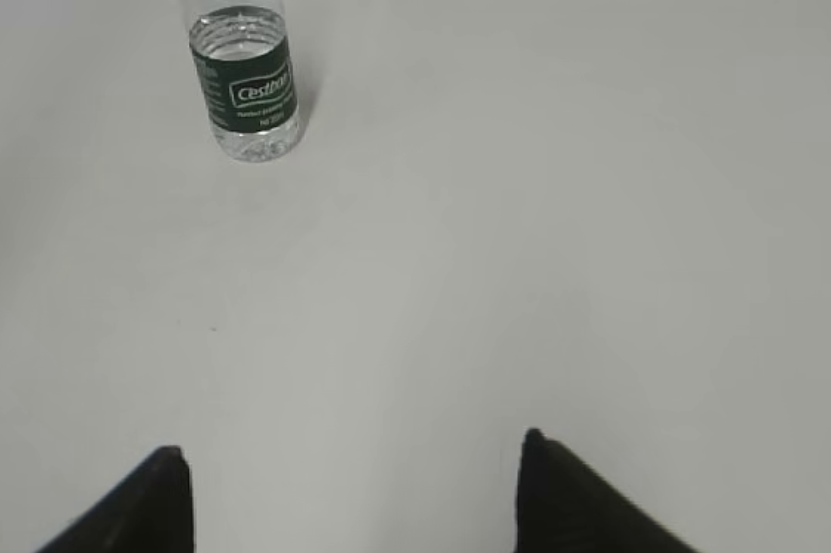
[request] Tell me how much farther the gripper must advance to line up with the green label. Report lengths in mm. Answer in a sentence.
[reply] I'd say 360 mm.
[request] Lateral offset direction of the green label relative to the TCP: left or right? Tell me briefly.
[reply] Going by the photo, left.
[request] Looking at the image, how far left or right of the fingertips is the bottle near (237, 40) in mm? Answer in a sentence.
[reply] It comes to 60 mm left.
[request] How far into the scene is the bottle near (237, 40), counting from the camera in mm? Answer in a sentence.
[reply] The camera is 415 mm from the bottle near (237, 40).
